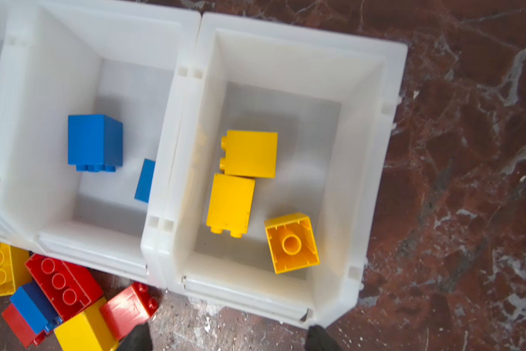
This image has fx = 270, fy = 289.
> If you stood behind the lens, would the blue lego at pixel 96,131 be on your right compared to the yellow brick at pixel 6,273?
yes
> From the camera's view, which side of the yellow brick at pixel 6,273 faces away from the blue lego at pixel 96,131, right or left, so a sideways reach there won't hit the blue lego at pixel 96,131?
left
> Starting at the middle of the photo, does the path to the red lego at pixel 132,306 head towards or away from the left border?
towards
